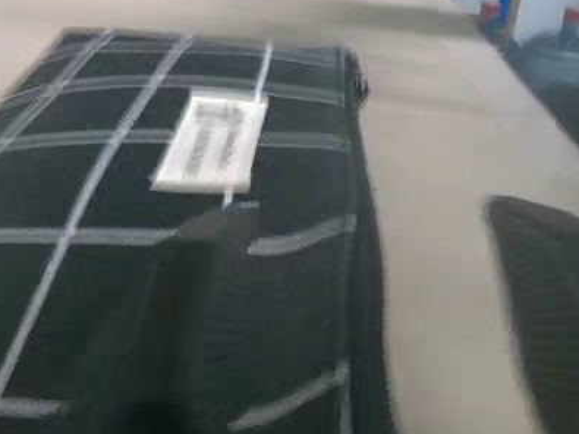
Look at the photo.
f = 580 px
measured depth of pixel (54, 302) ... 13 centimeters
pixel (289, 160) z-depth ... 17 centimeters
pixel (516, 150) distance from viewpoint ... 23 centimeters
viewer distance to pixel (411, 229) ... 17 centimeters
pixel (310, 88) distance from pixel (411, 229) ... 7 centimeters
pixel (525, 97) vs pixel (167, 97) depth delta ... 8 centimeters
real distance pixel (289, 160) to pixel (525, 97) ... 16 centimeters
